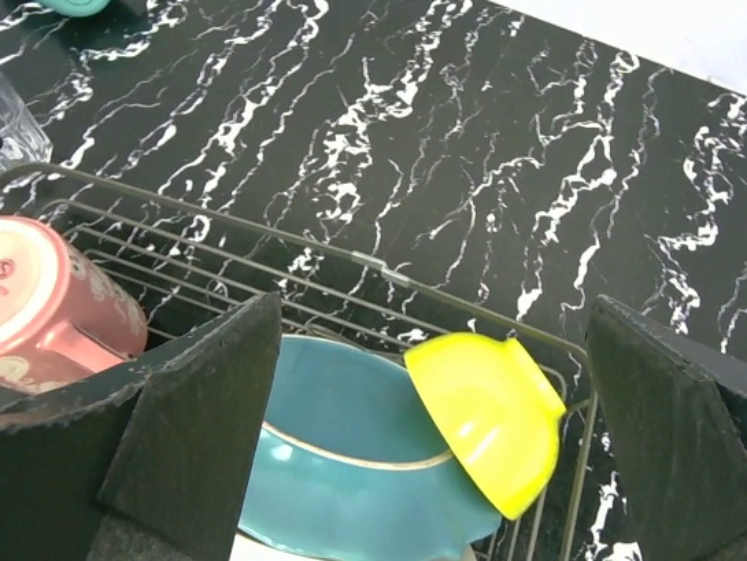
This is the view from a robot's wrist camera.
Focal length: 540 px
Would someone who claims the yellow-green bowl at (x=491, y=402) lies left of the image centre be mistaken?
yes
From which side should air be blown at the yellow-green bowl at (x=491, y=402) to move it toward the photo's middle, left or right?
right
